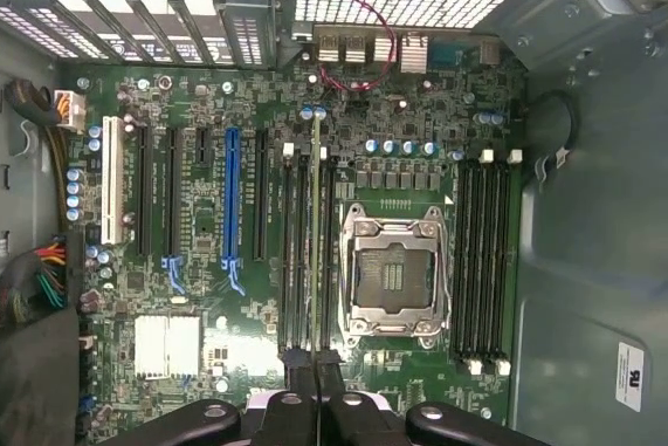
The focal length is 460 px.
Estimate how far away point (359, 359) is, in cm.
33.2
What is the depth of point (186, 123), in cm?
32.1
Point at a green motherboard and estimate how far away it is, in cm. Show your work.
Position in the image: (212, 280)
Edges: (87, 251), (516, 231)
Size in pixels = sqrt((516 - 87)^2 + (251 - 231)^2) = 429 px
True size: about 30.3 cm
Distance from the camera = focal length * true size / size in pixels = 460 * 30.3 / 429 = 32.5 cm
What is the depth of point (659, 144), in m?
0.202
